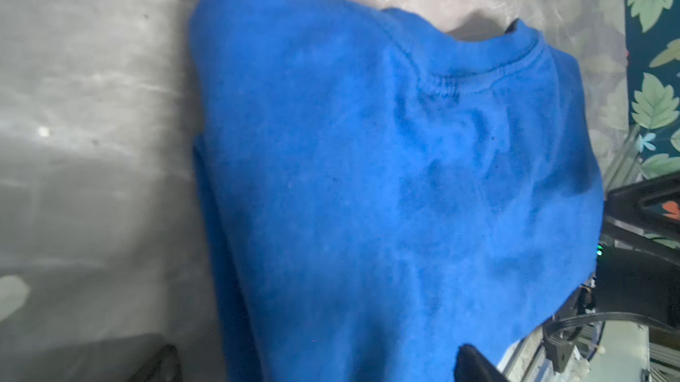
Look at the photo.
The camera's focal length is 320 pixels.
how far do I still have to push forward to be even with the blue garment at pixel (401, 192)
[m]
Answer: 0.041 meters ahead.
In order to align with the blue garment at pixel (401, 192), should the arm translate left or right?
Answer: I'm going with right.
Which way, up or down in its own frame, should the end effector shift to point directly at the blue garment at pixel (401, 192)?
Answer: The gripper should go up.
